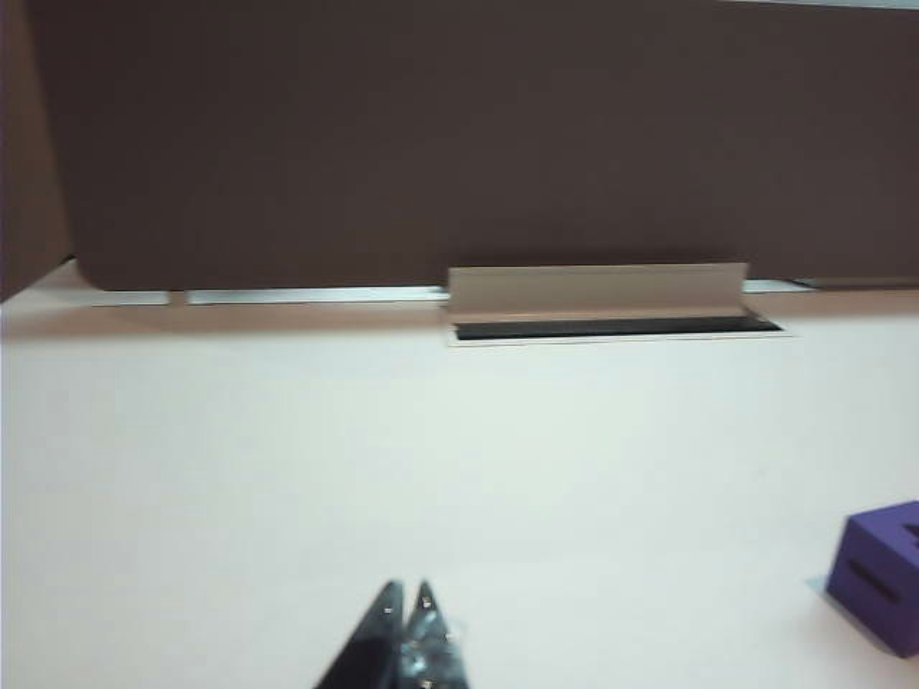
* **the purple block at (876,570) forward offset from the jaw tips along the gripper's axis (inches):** 7
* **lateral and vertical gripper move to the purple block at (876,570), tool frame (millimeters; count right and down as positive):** [210, 178]
